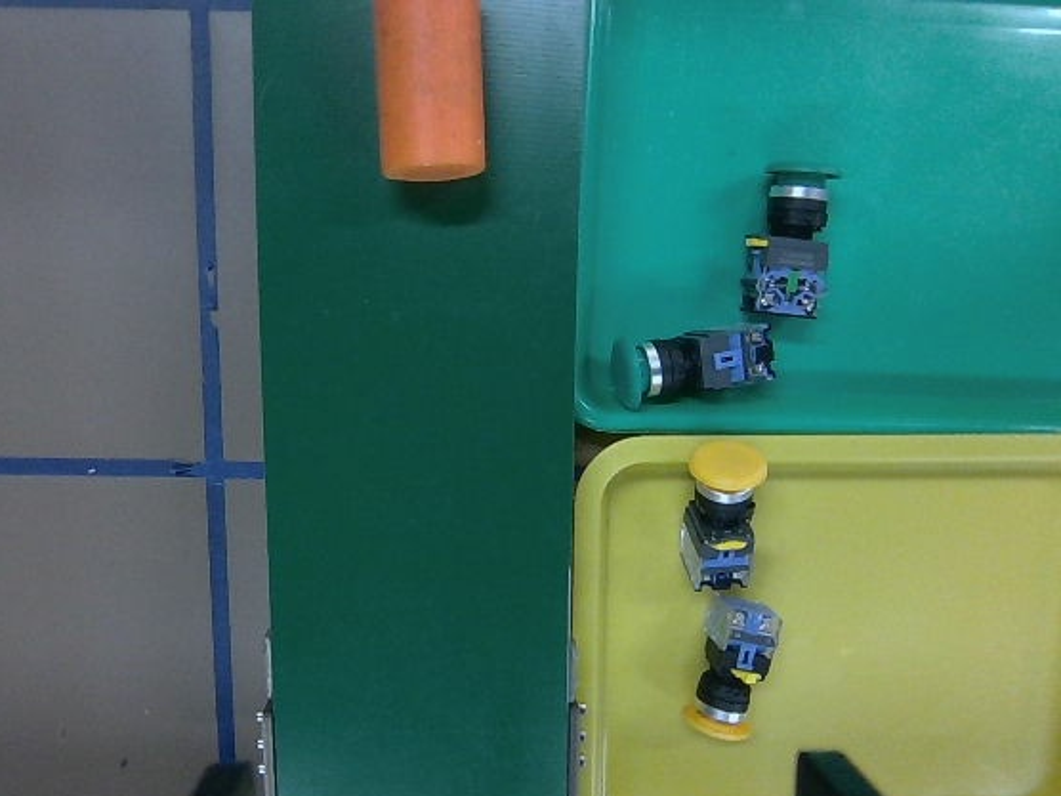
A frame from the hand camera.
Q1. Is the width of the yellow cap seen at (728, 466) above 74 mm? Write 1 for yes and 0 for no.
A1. 0

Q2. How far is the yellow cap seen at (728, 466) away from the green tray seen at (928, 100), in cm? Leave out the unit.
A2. 22.6

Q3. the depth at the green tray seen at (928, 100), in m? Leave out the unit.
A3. 0.470

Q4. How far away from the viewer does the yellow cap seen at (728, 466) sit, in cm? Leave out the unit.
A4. 44.9

